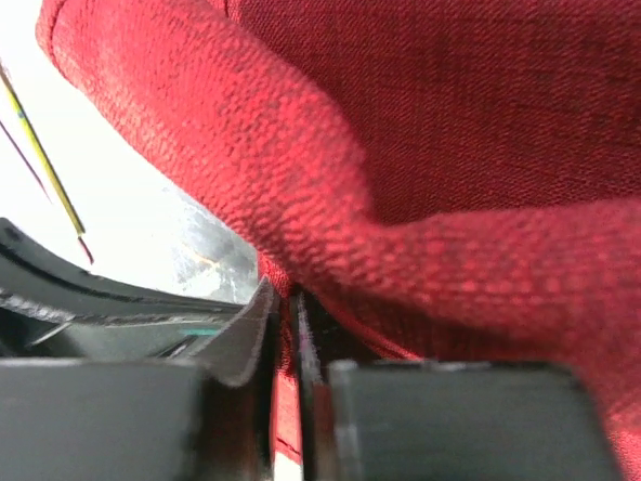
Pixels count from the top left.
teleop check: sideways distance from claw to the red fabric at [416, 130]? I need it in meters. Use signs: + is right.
0.041
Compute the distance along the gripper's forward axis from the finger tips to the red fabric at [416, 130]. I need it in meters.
0.026
